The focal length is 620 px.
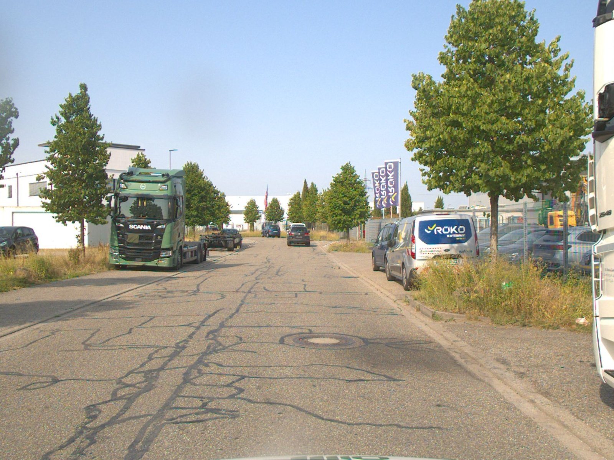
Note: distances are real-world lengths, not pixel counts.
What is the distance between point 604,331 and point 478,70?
731 centimetres

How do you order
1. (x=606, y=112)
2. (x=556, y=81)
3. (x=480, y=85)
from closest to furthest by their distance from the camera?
(x=606, y=112), (x=556, y=81), (x=480, y=85)

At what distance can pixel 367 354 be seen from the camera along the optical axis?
7628 mm

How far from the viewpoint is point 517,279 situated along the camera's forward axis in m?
9.80

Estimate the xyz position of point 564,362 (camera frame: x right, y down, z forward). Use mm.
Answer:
(2837, 1396, 6833)

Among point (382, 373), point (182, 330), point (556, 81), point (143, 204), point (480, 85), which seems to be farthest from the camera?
point (143, 204)

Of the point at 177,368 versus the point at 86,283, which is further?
the point at 86,283

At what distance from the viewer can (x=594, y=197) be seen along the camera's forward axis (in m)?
5.14

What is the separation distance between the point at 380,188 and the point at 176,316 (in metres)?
37.7

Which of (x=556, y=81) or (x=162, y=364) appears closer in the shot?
(x=162, y=364)

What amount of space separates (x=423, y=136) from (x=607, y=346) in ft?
22.5

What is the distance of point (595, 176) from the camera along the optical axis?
202 inches

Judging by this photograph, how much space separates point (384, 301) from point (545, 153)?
454cm

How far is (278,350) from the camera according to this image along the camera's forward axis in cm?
771

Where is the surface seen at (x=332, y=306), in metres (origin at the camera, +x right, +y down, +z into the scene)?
(0.51, 1.44, 12.16)

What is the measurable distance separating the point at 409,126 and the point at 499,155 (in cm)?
191

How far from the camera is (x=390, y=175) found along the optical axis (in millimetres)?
43253

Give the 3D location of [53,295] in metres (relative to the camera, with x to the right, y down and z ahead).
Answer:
(-5.87, 1.44, 14.34)

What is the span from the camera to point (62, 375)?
21.6ft

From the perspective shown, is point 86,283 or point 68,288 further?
point 86,283

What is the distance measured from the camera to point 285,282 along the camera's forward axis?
17.9m

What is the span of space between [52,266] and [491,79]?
563 inches

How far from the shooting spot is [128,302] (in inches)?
534
